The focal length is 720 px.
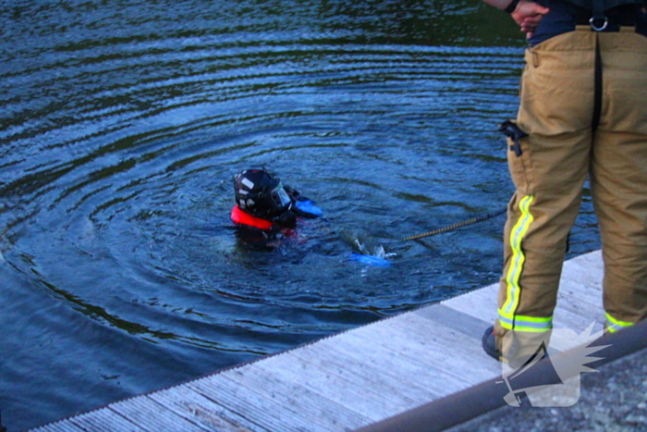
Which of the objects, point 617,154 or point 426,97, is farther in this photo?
point 426,97

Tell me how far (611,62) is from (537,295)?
0.98 metres

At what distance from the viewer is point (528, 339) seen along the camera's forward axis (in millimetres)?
3098

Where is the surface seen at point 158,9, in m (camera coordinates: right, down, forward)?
(-3.87, -4.83, 16.78)

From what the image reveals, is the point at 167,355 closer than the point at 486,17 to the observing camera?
Yes

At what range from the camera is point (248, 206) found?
6.59 metres

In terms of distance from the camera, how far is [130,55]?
1357 cm

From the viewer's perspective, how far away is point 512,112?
994cm

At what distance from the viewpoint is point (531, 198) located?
2.95m

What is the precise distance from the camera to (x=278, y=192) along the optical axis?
6461 millimetres

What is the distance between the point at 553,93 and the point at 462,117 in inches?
283

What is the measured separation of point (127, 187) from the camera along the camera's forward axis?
329 inches

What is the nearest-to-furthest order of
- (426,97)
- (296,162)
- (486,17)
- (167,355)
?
(167,355) → (296,162) → (426,97) → (486,17)

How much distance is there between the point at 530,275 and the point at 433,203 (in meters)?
4.58

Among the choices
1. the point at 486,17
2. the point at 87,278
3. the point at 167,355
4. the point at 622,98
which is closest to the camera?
the point at 622,98

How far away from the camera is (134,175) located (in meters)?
8.70

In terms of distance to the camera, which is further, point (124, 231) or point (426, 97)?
point (426, 97)

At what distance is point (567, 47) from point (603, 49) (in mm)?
136

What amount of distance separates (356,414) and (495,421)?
1018 millimetres

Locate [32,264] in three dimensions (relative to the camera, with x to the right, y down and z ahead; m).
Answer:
(-2.70, 0.45, 6.66)

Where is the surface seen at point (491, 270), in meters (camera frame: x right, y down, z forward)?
(1.45, 0.47, 6.17)

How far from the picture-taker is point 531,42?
9.68 feet

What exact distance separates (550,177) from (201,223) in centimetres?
502
